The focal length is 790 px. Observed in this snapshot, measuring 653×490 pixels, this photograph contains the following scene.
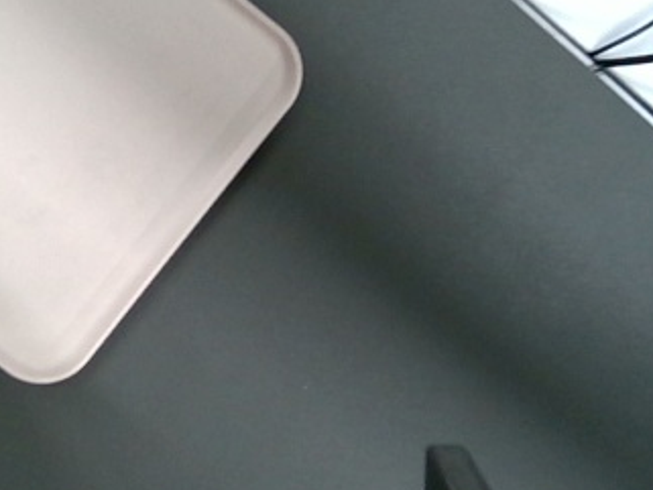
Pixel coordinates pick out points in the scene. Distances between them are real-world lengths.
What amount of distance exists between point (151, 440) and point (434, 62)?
0.995 feet

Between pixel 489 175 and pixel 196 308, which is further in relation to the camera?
pixel 489 175

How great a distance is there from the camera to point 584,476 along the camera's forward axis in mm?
555

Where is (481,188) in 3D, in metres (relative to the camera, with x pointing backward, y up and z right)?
(-0.527, 0.038, 0.100)

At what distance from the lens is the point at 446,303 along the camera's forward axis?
1.731 feet

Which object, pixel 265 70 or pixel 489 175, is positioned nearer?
pixel 265 70

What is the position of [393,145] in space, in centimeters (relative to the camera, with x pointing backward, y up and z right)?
(-51.3, 6.5, 4.2)

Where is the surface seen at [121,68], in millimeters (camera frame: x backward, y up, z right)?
(-474, 111, -128)

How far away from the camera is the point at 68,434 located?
48.4 centimetres

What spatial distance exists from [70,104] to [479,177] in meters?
0.267

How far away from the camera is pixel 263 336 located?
505 millimetres

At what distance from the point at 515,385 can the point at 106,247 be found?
28.2 cm

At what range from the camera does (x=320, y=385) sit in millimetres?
515

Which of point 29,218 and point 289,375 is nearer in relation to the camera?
point 29,218

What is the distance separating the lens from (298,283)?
0.507m

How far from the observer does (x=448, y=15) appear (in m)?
0.514

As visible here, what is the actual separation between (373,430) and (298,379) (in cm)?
6.0

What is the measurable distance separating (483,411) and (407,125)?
0.195 metres

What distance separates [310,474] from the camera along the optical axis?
0.518 m

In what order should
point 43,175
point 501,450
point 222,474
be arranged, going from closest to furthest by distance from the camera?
point 43,175
point 222,474
point 501,450

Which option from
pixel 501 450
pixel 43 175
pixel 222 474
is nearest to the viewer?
pixel 43 175

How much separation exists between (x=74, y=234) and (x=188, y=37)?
5.64 inches

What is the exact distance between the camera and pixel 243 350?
19.80 inches
